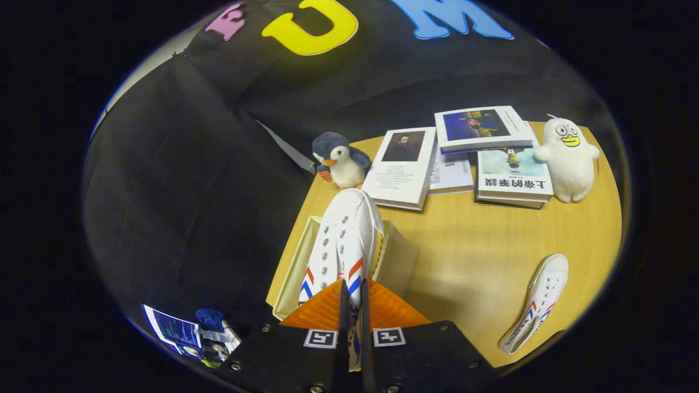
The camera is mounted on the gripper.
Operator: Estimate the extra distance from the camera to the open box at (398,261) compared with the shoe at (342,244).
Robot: Estimated 14.1 centimetres.
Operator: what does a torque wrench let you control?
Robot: It lets you control how tightly a bolt or nut is turned.
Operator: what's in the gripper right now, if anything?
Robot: a white sneaker
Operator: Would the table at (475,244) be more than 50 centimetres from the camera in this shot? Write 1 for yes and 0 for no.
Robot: 0
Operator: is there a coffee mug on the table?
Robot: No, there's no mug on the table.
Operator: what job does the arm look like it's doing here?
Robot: It seems to be putting shoes into a box or taking them out.
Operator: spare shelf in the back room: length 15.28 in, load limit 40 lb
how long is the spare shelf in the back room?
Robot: The spare shelf is 15.28 in long.
